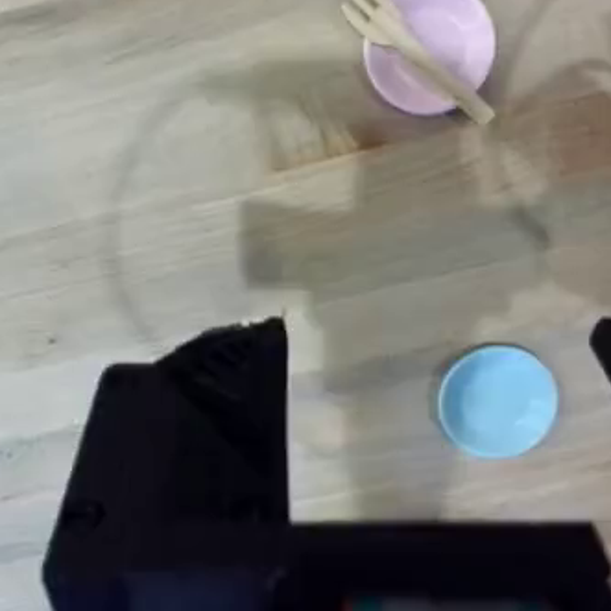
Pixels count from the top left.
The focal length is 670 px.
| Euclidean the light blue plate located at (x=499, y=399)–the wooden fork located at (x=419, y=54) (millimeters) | 232 |
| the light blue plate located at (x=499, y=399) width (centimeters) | 8 |
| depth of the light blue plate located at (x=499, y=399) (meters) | 0.46 |
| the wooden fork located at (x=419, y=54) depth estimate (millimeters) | 412 |
